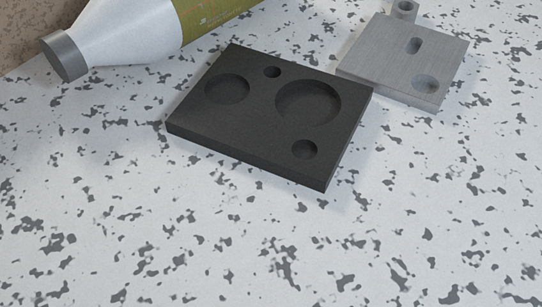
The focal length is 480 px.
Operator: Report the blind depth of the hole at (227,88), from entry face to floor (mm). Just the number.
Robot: 4
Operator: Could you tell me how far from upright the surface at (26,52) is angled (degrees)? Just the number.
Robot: 0
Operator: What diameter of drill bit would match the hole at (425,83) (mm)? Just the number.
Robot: 18
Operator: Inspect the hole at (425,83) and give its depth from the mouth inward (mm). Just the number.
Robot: 7
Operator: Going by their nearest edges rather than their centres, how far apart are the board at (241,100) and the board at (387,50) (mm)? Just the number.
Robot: 6
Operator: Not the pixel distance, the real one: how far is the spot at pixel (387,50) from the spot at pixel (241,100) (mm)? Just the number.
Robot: 107
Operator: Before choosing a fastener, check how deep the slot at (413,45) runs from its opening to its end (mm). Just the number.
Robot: 7
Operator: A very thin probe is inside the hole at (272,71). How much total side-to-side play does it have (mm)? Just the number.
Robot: 12
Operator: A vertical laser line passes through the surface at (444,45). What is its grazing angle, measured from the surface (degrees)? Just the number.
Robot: 90
